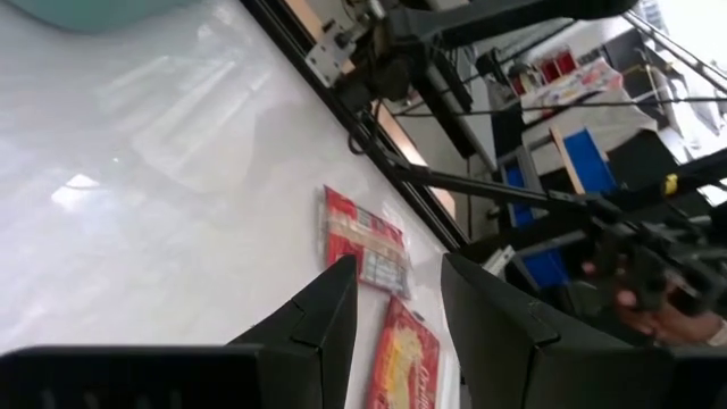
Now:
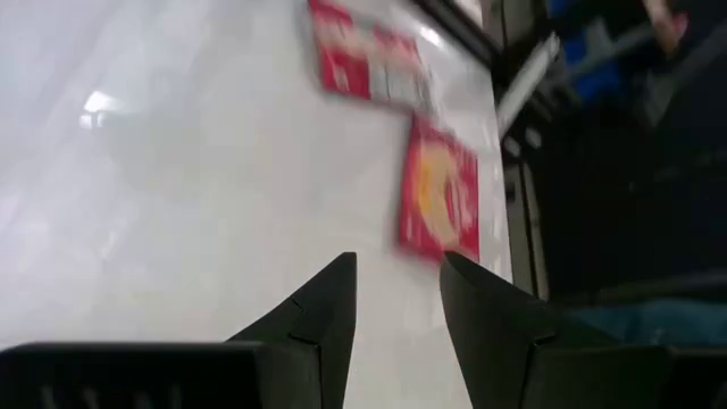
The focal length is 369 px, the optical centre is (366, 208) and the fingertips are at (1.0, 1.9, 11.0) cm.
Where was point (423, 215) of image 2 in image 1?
[388, 396]
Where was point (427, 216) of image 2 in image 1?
[392, 397]
